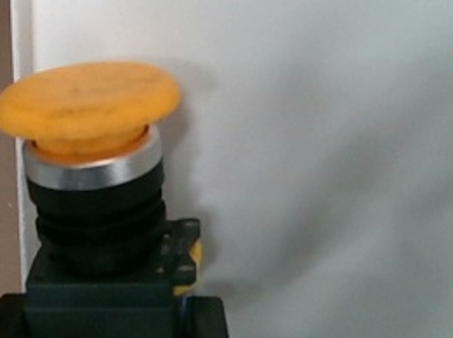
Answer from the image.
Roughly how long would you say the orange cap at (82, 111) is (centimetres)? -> 3.7 centimetres end to end.
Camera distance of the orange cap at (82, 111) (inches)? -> Roughly 5.2 inches.
